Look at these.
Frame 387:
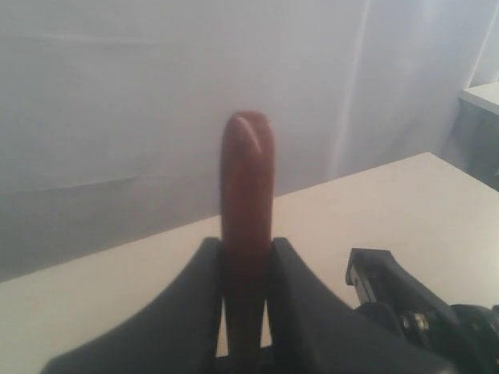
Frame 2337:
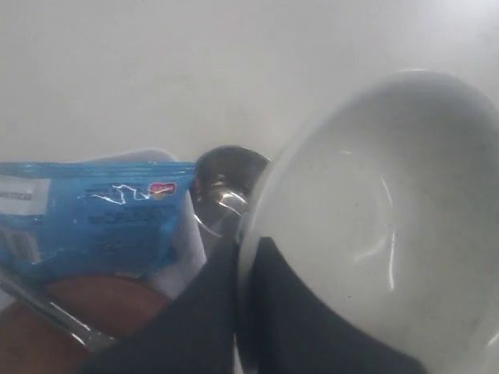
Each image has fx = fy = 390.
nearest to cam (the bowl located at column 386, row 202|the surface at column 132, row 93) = The bowl located at column 386, row 202
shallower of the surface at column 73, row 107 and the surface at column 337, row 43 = The surface at column 73, row 107
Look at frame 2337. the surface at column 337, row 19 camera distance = 0.447 m
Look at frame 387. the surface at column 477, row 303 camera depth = 0.512 m
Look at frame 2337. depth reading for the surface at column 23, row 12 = 0.370 m
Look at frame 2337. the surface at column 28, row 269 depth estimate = 0.227 m
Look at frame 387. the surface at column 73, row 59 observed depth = 0.633 m
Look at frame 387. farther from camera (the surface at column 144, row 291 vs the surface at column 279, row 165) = The surface at column 279, row 165
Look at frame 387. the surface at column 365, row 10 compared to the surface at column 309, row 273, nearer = The surface at column 309, row 273
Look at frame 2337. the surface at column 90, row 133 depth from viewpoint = 0.340 m
